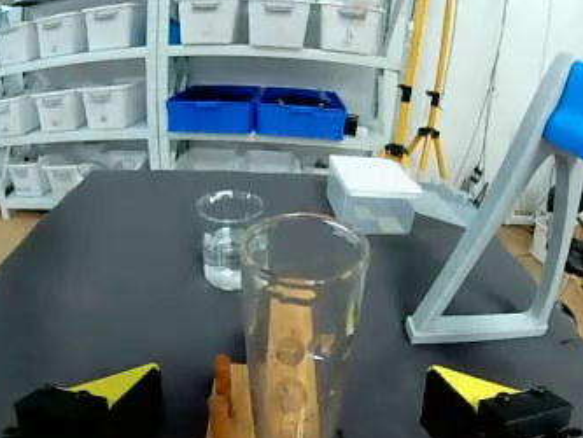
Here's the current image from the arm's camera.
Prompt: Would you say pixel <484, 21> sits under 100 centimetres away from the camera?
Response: No.

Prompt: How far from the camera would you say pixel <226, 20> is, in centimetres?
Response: Close to 146.1 centimetres.

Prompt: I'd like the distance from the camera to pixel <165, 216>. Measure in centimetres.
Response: I'd estimate 49.4 centimetres.

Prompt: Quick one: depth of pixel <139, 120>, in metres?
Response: Approximately 1.847 metres.

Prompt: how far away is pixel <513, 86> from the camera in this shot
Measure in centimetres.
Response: Approximately 215.2 centimetres.

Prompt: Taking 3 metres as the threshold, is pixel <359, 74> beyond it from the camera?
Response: No.

